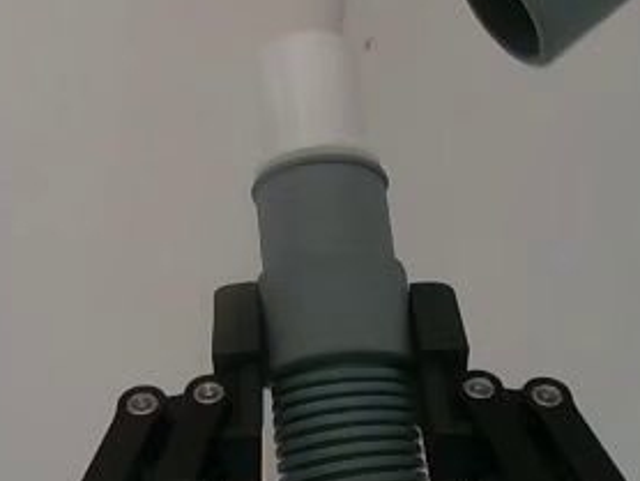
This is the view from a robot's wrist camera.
1. Depth reading at the spot at (1, 426)?
I'd say 42.5 cm.
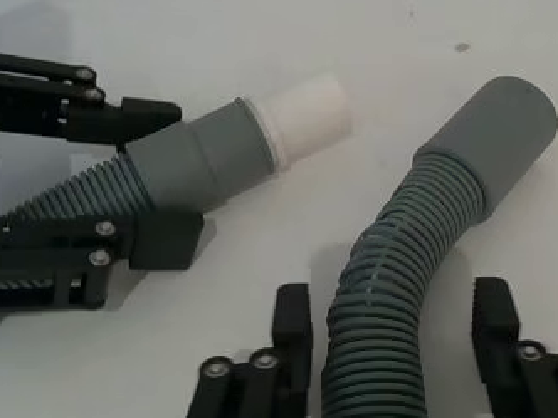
2. Depth reading at the wider plain hollow cuff located at (500, 130)?
I'd say 16.6 cm.
